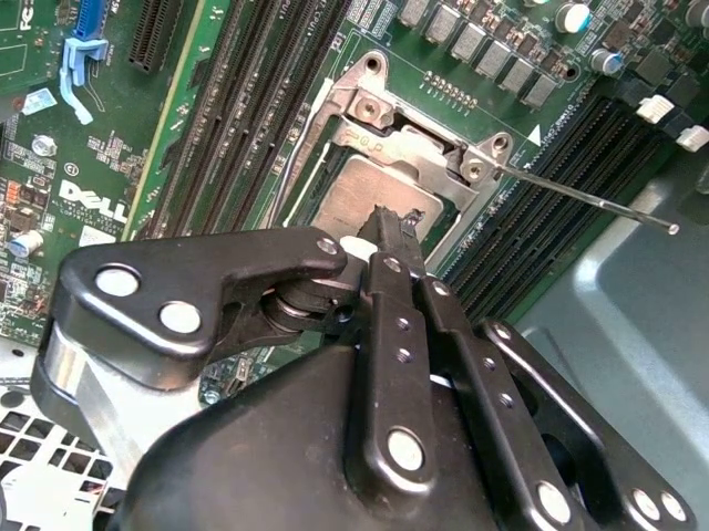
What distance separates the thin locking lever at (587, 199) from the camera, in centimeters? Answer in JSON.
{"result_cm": 12.4}
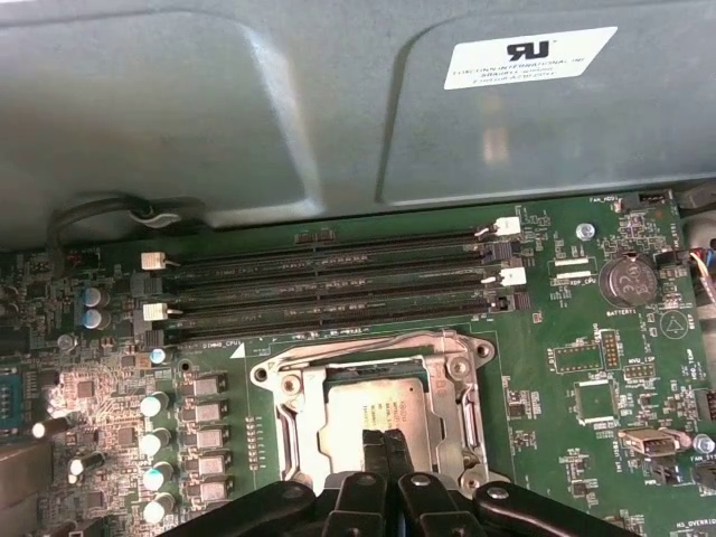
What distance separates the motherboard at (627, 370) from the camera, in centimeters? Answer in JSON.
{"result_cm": 18.7}
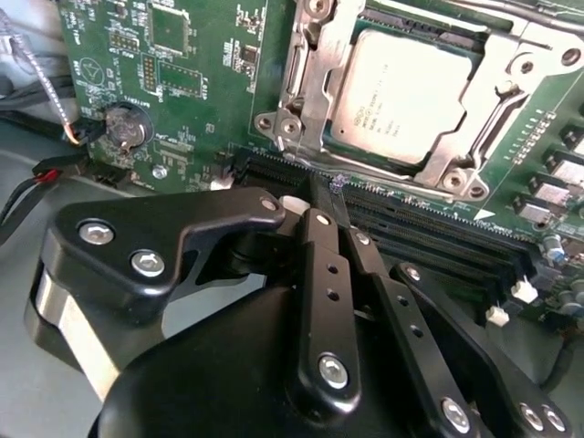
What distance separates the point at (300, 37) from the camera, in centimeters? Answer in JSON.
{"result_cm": 12.6}
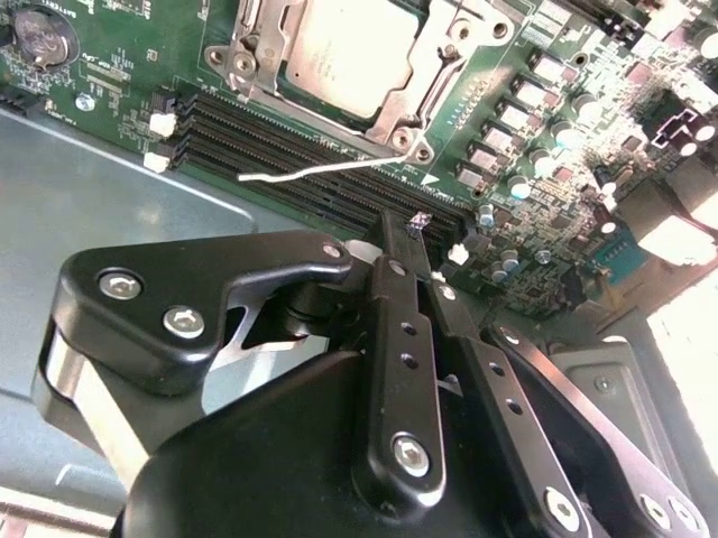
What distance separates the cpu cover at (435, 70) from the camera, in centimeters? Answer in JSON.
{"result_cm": 16.4}
